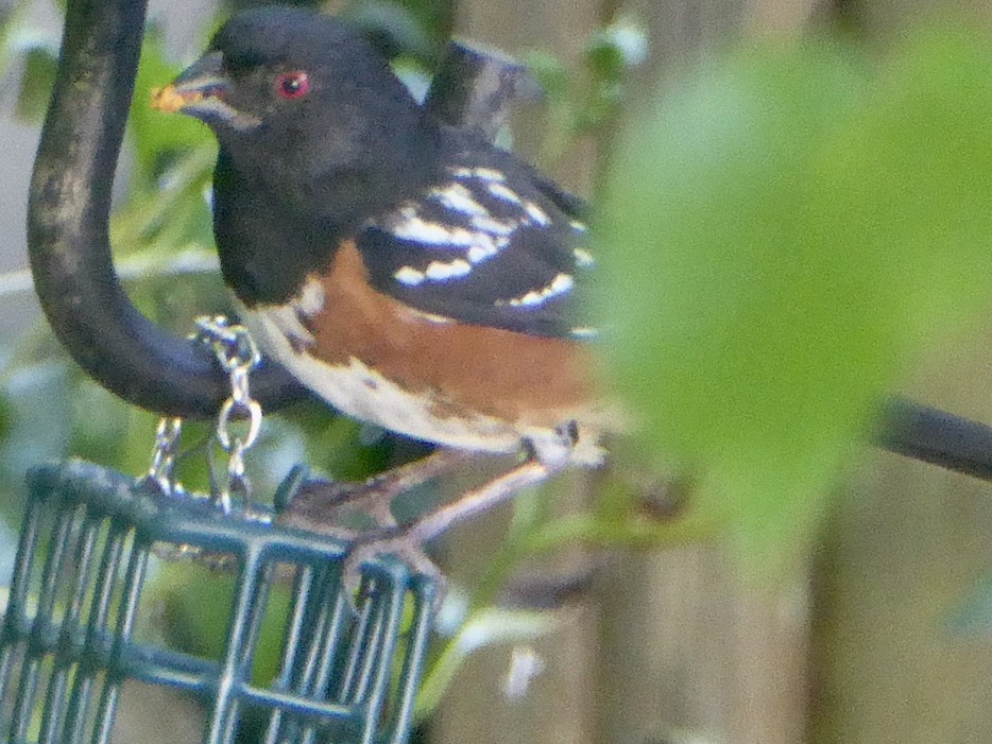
1. What is the depth value of the metal chain at <235, 405>?
(a) 541 millimeters (b) 1046 millimeters
a
2. depth from camera for the spotted towhee
(a) 1055 millimeters (b) 235 millimeters (c) 640 millimeters (d) 388 millimeters
c
